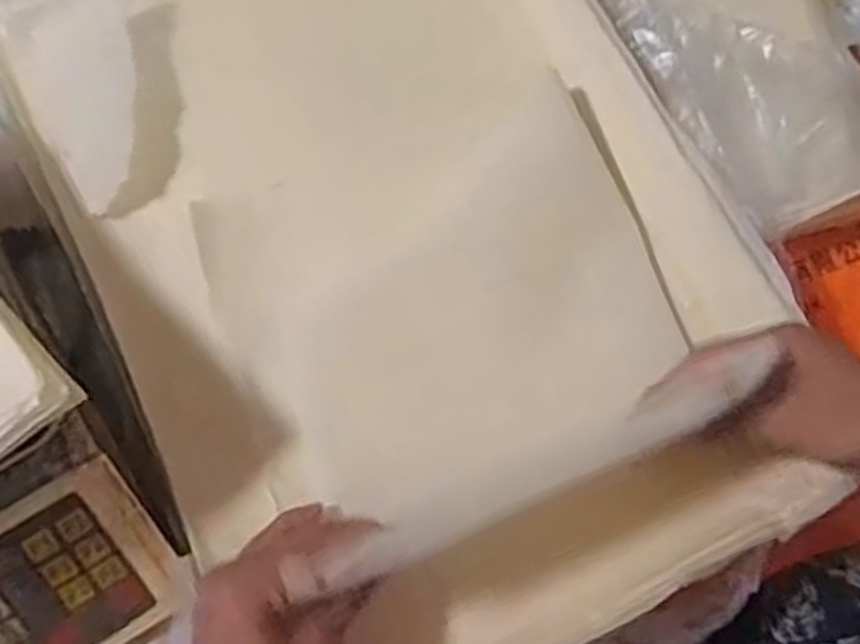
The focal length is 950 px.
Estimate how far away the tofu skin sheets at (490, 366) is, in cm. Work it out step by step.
Endpoints: (249, 367), (639, 218)
Real span ~ 23.2 cm
Span in pixels = sqrt((639 - 249)**2 + (367 - 218)**2) = 417 px
Depth = focal length * real span / span in pixels = 950 * 23.2 / 417 = 52.9 cm
